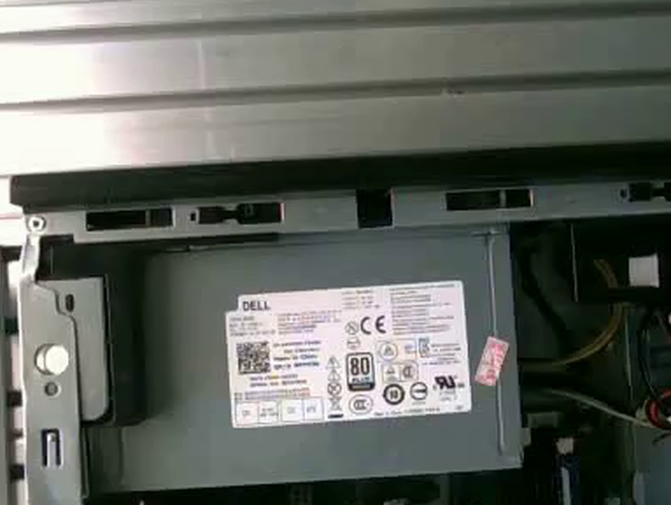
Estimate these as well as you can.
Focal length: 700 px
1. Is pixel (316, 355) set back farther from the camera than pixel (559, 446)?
No
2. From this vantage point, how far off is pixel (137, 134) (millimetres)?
385 millimetres
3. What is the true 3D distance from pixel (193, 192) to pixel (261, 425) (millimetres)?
77 millimetres
